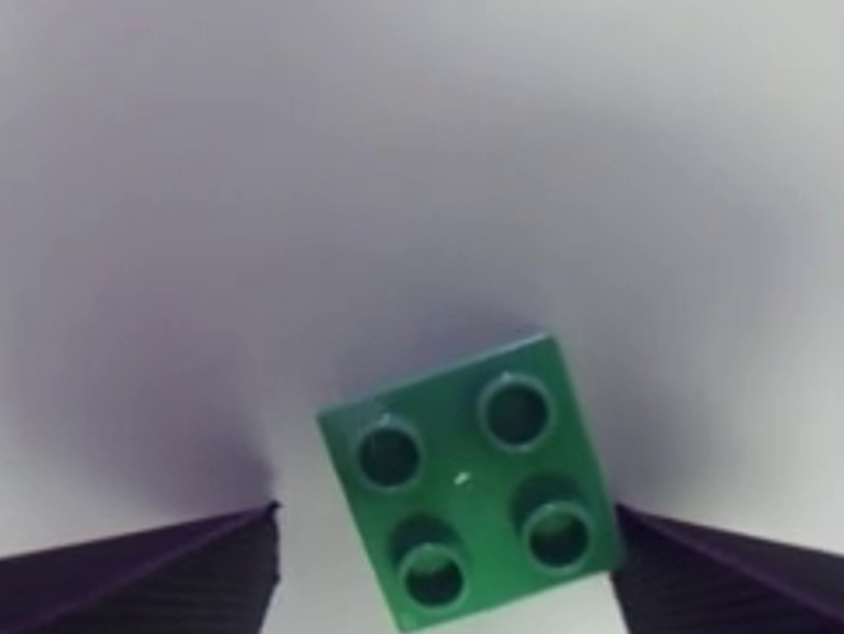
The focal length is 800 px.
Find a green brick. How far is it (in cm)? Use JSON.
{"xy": [467, 467], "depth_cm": 9.9}
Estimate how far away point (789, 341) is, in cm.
11.4
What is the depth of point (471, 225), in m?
0.116
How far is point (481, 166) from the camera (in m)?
0.116
